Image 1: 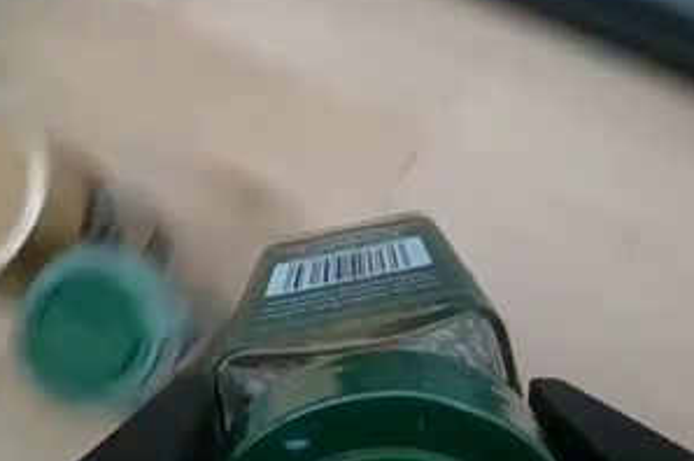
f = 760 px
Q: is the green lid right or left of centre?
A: left
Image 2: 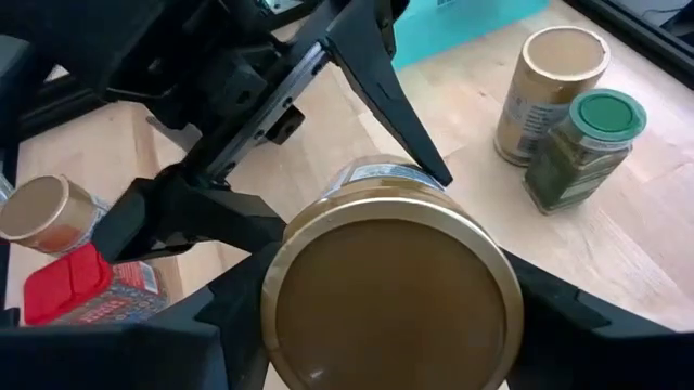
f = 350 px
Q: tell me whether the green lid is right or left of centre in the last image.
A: right
